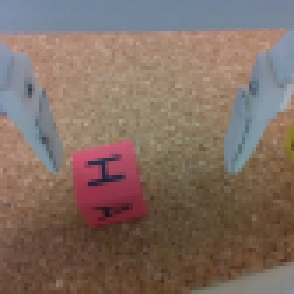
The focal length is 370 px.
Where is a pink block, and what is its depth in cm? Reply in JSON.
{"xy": [106, 183], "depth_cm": 19.2}
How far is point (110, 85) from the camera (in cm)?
27.5
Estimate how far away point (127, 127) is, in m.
0.253
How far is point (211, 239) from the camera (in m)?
0.207
